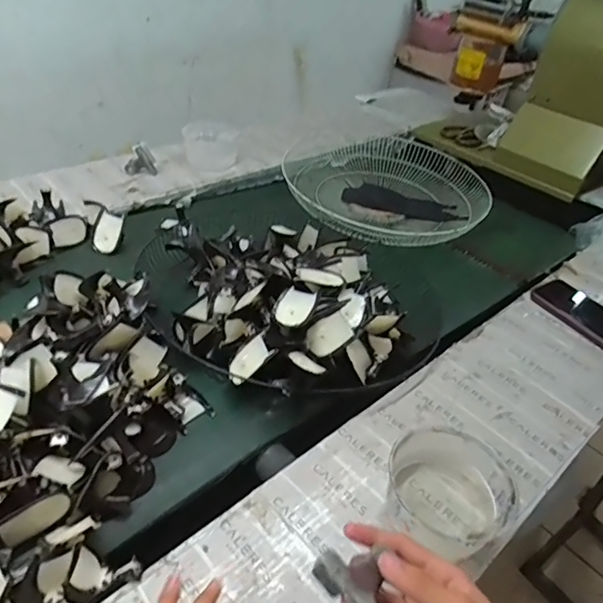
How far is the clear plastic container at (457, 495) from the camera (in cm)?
48.7
